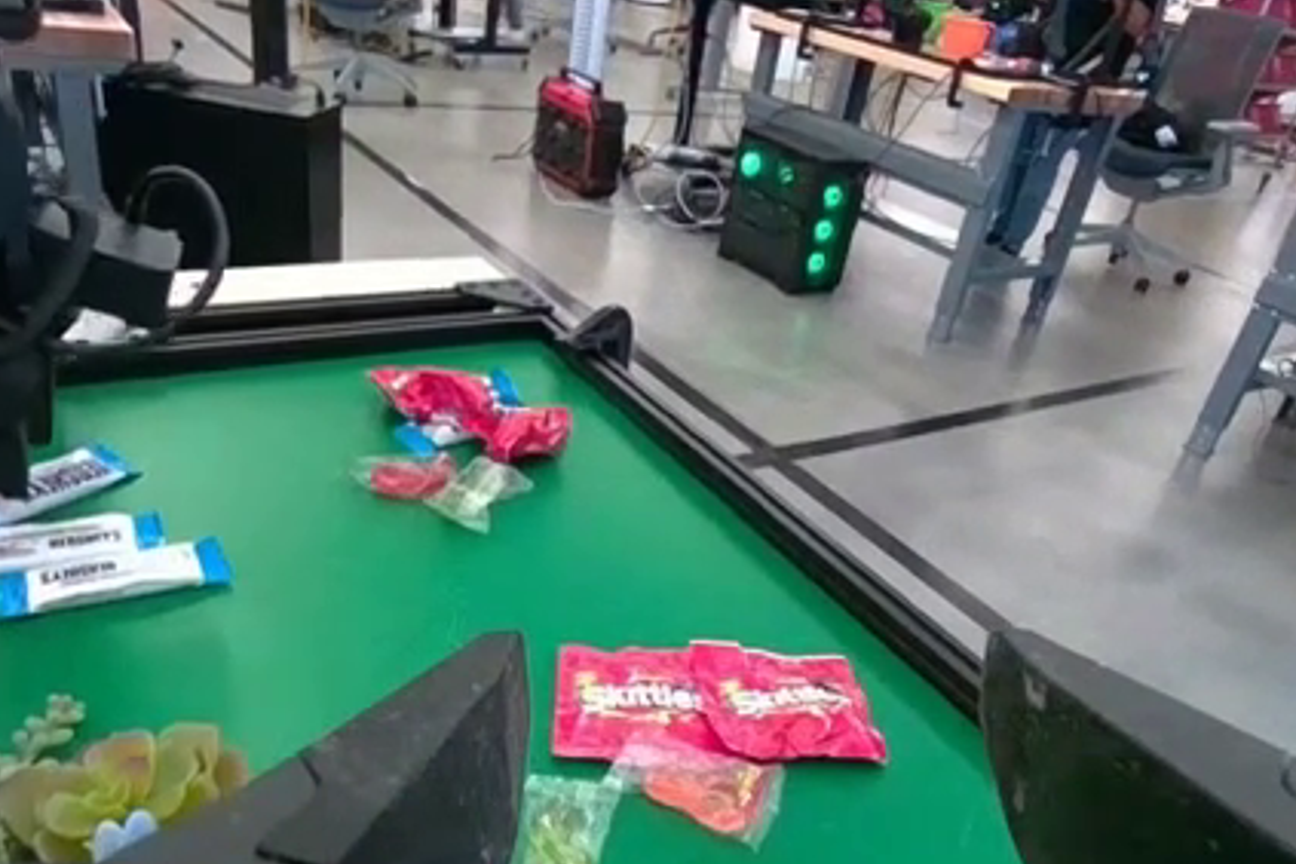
Query: In the wrist camera image, does the white-and-blue candy packet seen at (170, 568) need to be moved right or left to be at the shiny red candy packet seen at (782, 703)?
[A] left [B] right
Result: [B]
Query: Starting from the white-and-blue candy packet seen at (170, 568), which way in the image do you go to reach the shiny red candy packet seen at (782, 703): up or down?
[A] down [B] up
Result: [A]
Query: Would the shiny red candy packet seen at (782, 703) be narrow enough for fingers opened to 10 cm?
[A] No [B] Yes
Result: [B]
